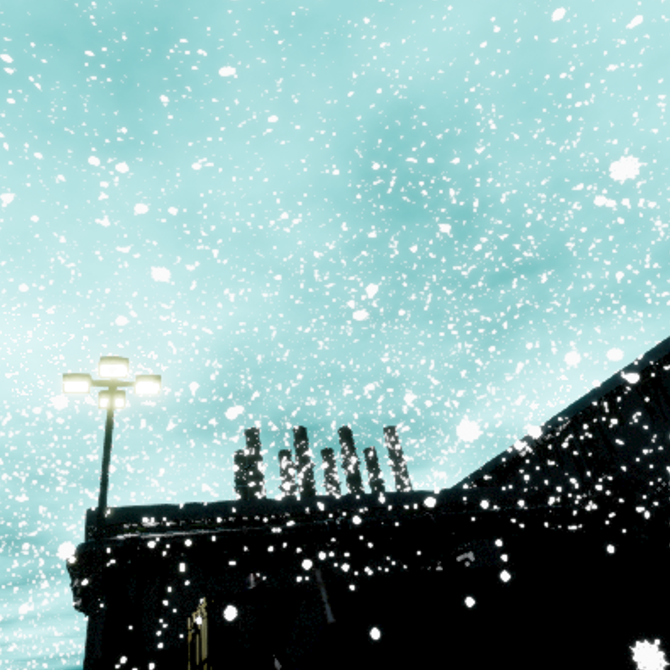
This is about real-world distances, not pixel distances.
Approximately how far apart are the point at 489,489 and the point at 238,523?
14560mm

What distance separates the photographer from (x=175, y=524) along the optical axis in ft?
88.4

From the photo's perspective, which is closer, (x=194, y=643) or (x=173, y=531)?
(x=194, y=643)

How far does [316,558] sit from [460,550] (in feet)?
24.1

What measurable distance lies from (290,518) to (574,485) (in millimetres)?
17879

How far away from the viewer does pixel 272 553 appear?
27.9m

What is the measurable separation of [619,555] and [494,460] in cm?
3386

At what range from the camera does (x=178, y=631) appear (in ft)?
81.4

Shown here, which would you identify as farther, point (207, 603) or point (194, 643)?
point (194, 643)

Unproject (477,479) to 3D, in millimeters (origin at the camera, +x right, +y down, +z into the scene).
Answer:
(11762, 11856, 47841)

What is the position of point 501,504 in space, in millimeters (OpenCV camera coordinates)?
(9563, 9722, 33507)

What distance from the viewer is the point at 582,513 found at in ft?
110

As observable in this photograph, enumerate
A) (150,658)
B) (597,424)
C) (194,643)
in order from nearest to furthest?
(194,643) < (150,658) < (597,424)

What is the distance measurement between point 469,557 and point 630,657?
1136 centimetres

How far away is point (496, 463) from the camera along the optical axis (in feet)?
150

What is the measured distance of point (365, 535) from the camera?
28.4 m

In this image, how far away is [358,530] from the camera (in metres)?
28.3

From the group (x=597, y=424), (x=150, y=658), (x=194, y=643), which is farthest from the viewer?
(x=597, y=424)

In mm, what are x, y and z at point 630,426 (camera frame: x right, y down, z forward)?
(18120, 5471, 35435)

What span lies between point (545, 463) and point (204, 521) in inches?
1037

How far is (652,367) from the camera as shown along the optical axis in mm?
33102

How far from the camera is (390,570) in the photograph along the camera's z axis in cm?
2898
